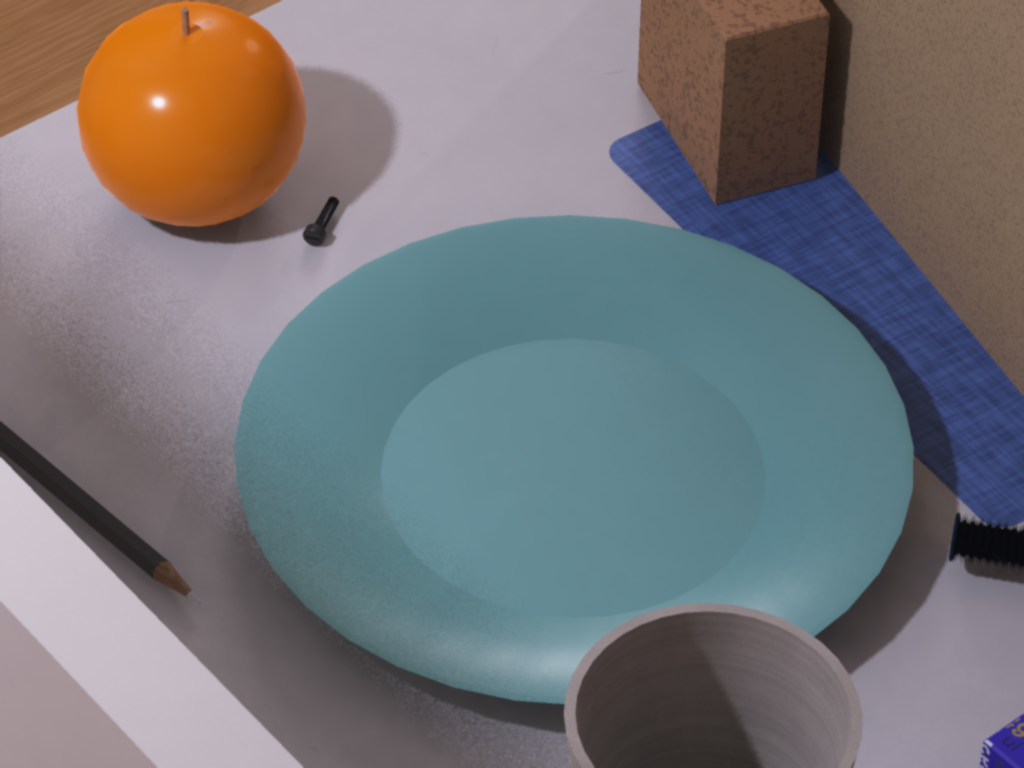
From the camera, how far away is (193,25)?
4.067 feet

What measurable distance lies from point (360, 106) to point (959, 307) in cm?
22.5

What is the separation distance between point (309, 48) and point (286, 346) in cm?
16.9

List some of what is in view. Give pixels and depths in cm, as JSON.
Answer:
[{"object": "plate", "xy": [567, 447], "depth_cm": 119.7}]

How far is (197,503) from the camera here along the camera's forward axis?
1184 mm

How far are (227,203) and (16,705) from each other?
54.8 cm

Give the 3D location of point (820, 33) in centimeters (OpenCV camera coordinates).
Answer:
(10.2, -11.5, 124.6)

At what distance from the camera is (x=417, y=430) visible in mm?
1202

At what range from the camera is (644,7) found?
4.263 feet

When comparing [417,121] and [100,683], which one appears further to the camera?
[417,121]

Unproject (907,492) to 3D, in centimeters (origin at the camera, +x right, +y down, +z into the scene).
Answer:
(12.2, 3.3, 116.7)

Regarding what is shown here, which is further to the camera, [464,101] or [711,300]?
[464,101]

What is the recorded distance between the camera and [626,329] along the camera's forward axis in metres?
1.232

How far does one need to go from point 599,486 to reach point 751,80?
156mm

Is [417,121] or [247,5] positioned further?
[247,5]

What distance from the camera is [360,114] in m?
1.316

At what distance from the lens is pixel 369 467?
46.77 inches

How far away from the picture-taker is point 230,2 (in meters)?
2.357
